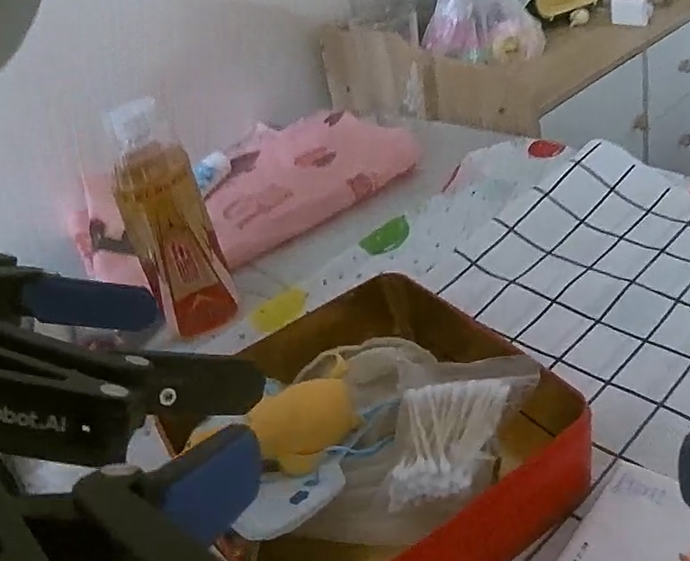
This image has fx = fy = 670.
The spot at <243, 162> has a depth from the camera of 31.2 inches.
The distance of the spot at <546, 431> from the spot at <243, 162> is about 21.2 inches.
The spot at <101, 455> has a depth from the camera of 5.8 inches.
